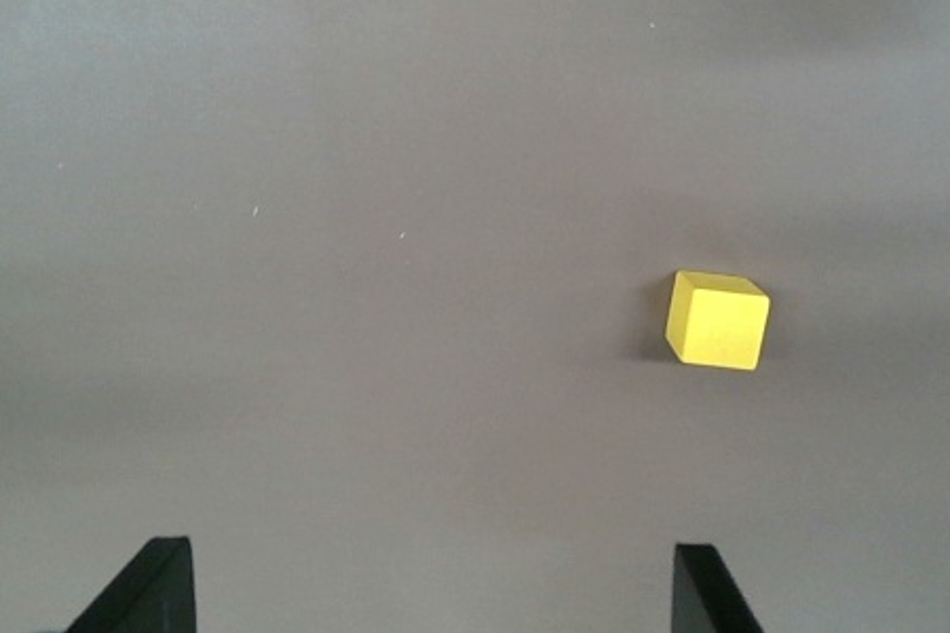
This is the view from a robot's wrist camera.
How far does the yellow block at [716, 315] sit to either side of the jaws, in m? 0.153 m to the right
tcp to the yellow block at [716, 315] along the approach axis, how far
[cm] 34.8 cm
